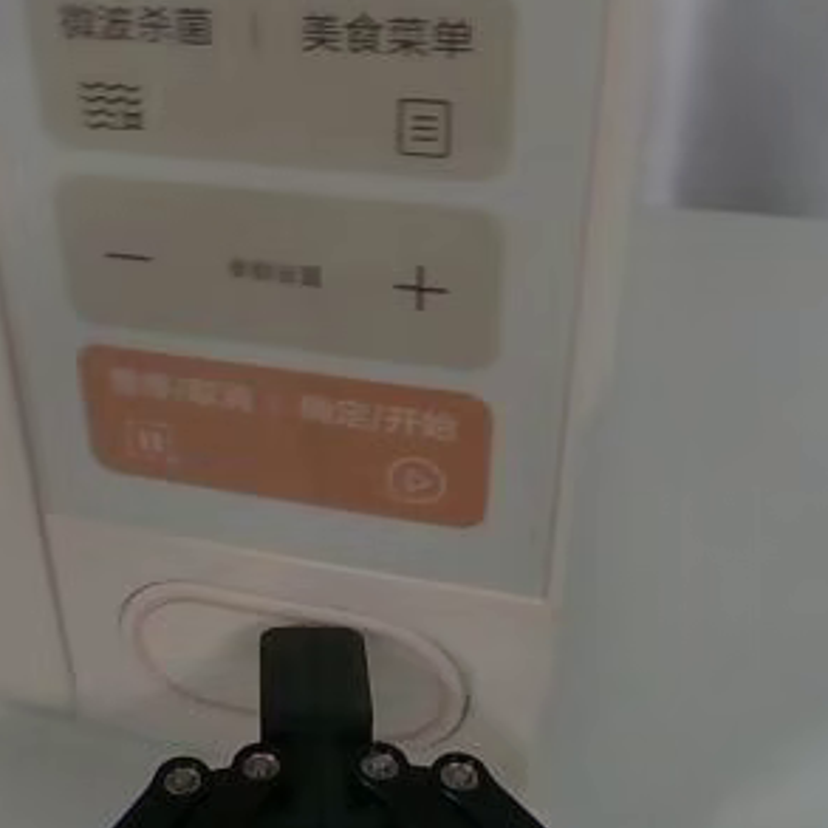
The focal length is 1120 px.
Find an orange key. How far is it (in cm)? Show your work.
Location: (284, 433)
Edges: (87, 407), (490, 465)
Apparent size = sqrt((490 - 87)**2 + (465 - 407)**2) = 407 px
Actual size ~ 5.8 cm
Depth = focal length * actual size / apparent size = 1120 * 5.8 / 407 = 16.0 cm
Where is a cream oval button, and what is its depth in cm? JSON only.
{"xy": [187, 640], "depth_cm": 18.2}
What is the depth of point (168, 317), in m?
0.15
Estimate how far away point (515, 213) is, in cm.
13.0
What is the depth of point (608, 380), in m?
0.31
